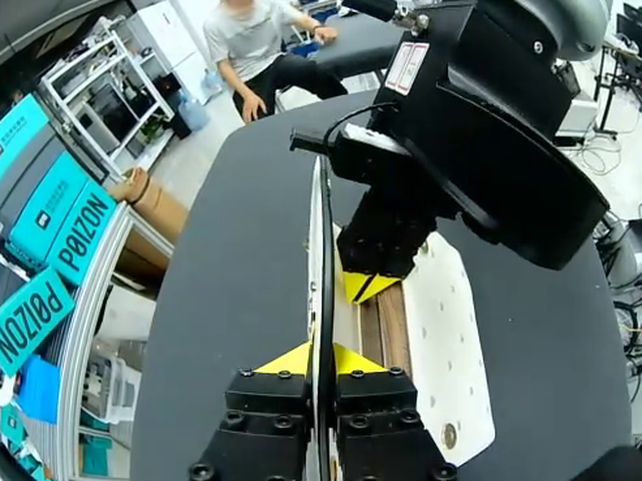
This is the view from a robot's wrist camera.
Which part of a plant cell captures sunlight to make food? The chloroplast
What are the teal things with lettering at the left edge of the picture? Teal boxes
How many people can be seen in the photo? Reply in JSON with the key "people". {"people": 1}
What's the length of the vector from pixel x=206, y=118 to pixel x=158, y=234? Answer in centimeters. About 266.1 centimetres.
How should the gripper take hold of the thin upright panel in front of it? Close the jaws gently on both sides of the panel and keep it upright.
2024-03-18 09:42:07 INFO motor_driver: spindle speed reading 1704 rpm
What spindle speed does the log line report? The log line reports a spindle speed of 1704 rpm.
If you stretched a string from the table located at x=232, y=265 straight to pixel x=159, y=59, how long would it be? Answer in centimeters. About 388.0 centimetres.
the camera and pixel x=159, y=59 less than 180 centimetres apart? No.
